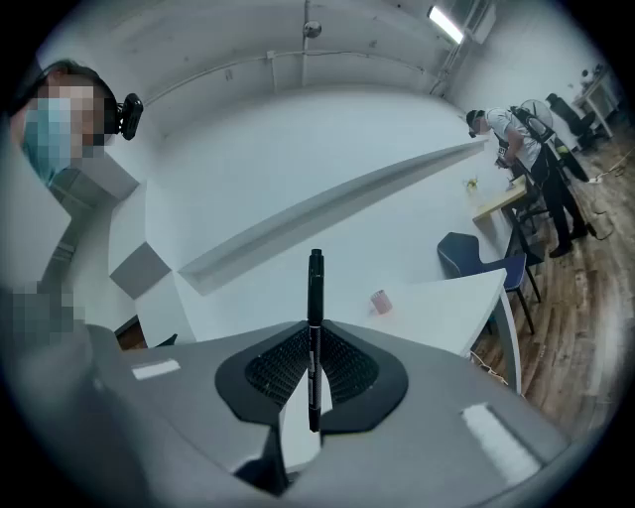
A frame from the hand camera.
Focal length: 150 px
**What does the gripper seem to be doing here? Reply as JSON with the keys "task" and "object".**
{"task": "holding or handling an object with the gripper", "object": "black marker"}

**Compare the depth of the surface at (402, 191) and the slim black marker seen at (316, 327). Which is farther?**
I'd go with the surface at (402, 191).

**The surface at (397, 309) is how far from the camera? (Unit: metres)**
0.679 m from the camera.

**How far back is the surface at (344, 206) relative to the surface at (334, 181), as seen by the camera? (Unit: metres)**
About 0.157 m further away.

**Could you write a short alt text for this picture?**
A gripper's fisheye view of a black pen-like marker in a white room, with a masked person on the left and another person standing by a table on the right.

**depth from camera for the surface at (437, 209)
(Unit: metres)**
Maybe 1.066 m.

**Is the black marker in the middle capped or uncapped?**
It looks capped.

